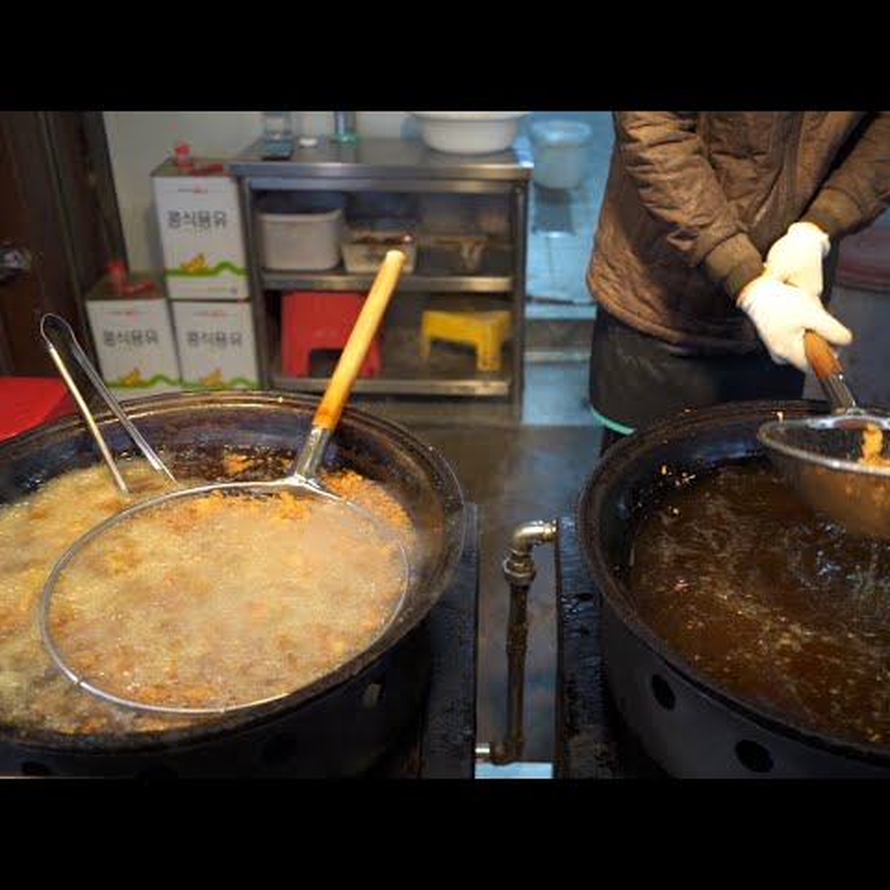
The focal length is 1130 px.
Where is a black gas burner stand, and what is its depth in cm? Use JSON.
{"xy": [586, 681], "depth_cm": 134.9}
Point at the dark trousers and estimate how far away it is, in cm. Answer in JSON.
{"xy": [672, 377], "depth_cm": 193.3}
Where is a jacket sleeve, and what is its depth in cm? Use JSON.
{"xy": [686, 193], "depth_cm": 164.5}
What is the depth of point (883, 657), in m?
1.229
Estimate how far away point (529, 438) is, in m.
3.121
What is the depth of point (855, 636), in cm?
125.4
